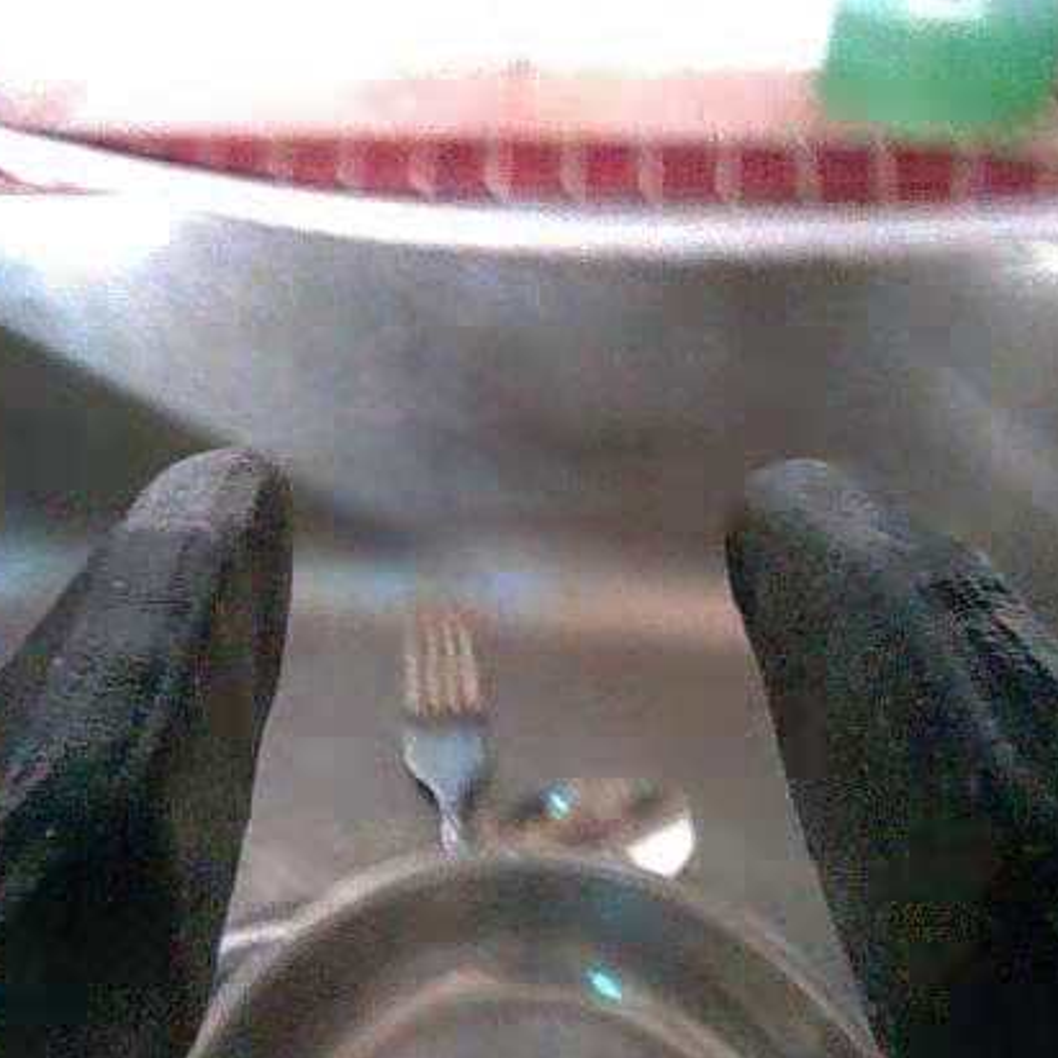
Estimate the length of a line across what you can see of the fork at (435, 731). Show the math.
Real span ≈ 2.3 cm
Endpoints: (404, 731), (481, 731)
Apparent span = 481 - 404 = 77 px
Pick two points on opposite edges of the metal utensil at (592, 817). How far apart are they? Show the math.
Real span ≈ 4.9 cm
Endpoints: (518, 804), (695, 835)
Apparent span = sqrt((695 - 518)^2 + (835 - 804)^2) = 180 px
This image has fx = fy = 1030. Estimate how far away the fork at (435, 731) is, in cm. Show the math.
Depth = focal length * real span / apparent span = 1030 * 2.3 / 77 = 30.8 cm
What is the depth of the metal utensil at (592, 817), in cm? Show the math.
Depth = focal length * real span / apparent span = 1030 * 4.9 / 180 = 28.0 cm
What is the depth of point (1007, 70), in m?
0.253
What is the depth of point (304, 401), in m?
0.300
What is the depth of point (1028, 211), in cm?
23.6
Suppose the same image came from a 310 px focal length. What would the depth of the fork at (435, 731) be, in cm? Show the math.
Depth = focal length * real span / apparent span = 310 * 2.3 / 77 = 9.3 cm
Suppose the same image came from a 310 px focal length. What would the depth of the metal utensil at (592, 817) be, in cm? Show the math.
Depth = focal length * real span / apparent span = 310 * 4.9 / 180 = 8.4 cm
